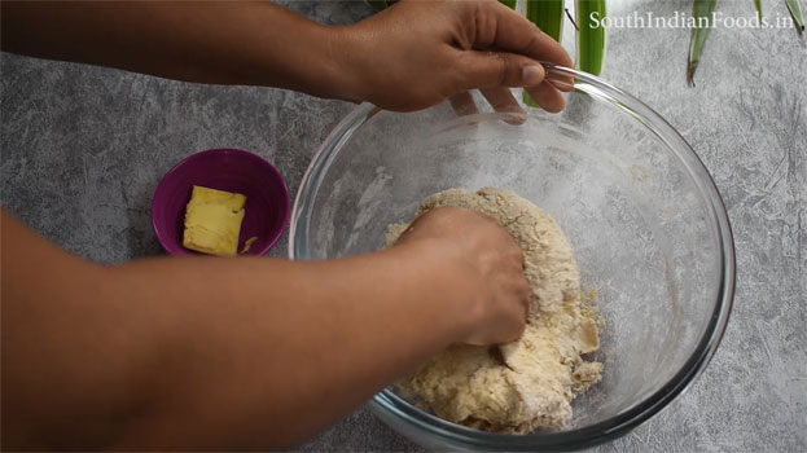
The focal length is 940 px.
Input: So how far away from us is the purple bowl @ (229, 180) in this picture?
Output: 62.8 centimeters
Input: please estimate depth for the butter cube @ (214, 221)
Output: 60.5 centimeters
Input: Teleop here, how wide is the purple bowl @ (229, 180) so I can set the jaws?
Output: 8.9 centimeters
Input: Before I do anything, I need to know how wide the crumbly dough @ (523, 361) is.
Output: 12.5 centimeters
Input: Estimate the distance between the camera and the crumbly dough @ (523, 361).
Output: 50.8 centimeters
